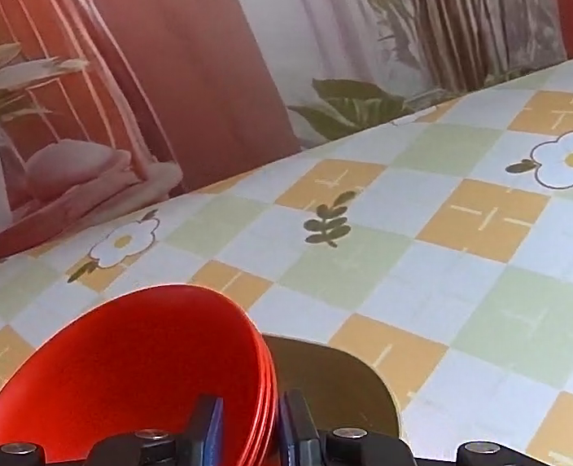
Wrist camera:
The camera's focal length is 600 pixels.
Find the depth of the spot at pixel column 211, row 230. Approximately 41.3 centimeters.
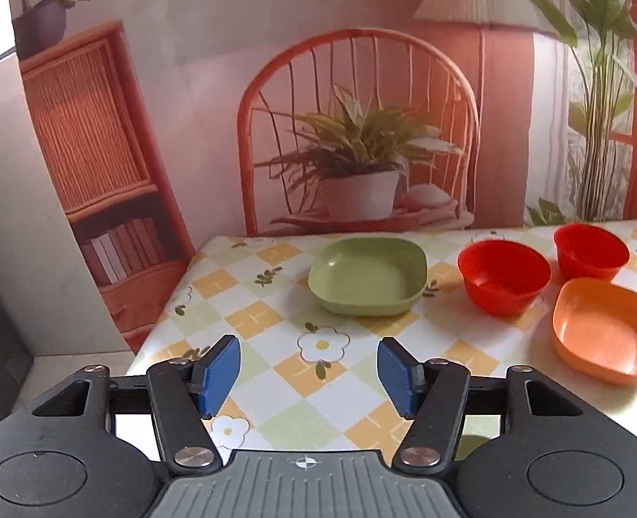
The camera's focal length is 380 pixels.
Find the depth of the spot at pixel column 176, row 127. Approximately 57.1 centimeters.
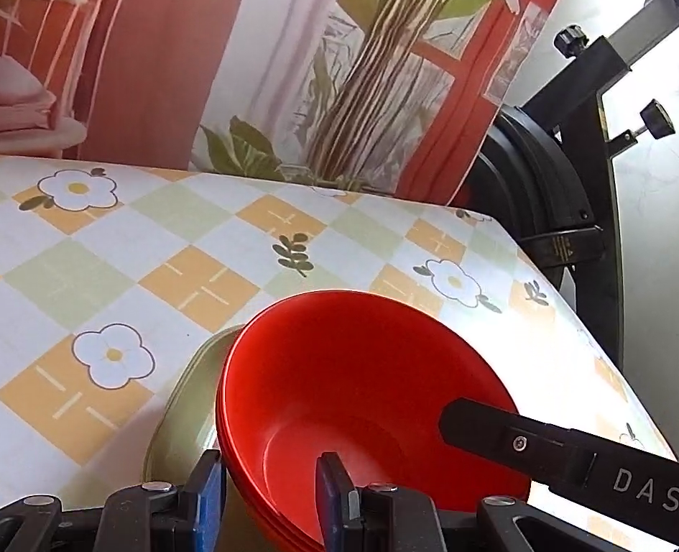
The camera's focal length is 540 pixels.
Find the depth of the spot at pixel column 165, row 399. Approximately 25.9 centimeters.
